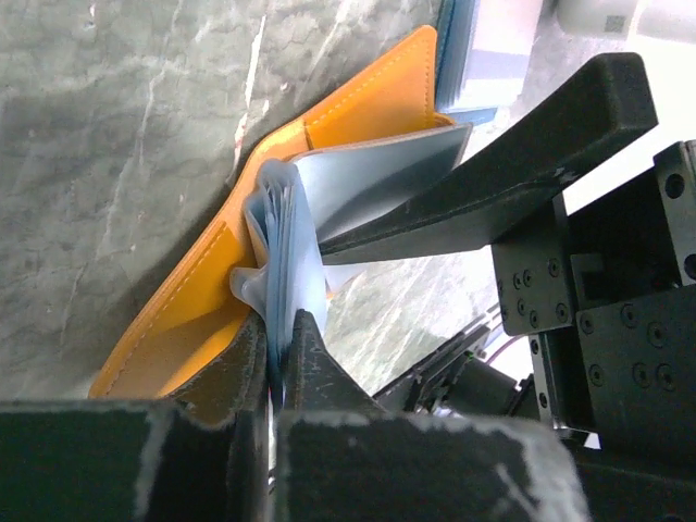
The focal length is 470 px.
The orange cover located at (194, 294) and the spot at pixel (40, 349) sit about 4 cm from each other.
The distance between the lens and the orange cover located at (194, 294) is 14 cm.
The range from the camera to the spot at pixel (333, 335) is 25 cm.
The spot at pixel (40, 349) is at a depth of 11 cm.
Relative to the camera, the spot at pixel (653, 224) sits at a depth of 14 cm.
The distance between the lens and the spot at pixel (332, 123) is 17 cm.
The spot at pixel (521, 409) is more remote from the camera than the spot at pixel (389, 427) by 43 cm.
The depth of the spot at pixel (638, 79) is 12 cm.
